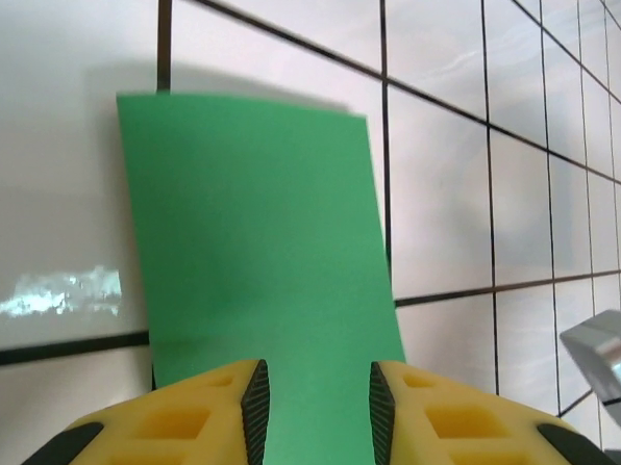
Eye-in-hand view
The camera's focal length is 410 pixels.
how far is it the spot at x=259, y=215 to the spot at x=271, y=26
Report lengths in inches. 2.7
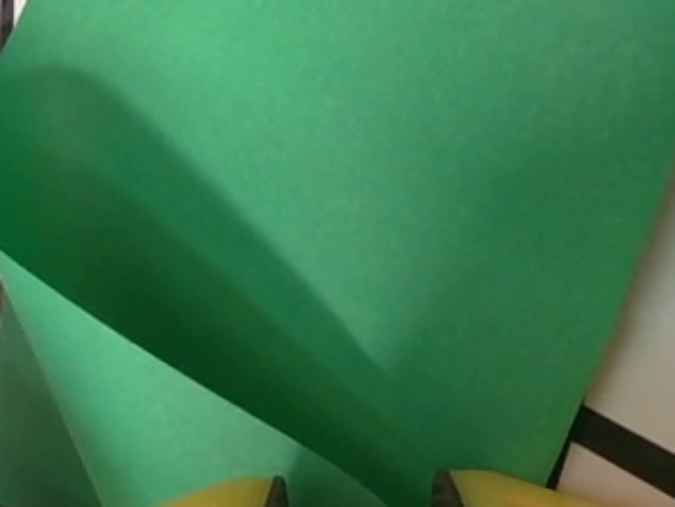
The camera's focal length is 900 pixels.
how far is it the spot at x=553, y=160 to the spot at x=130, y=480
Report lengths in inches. 3.0
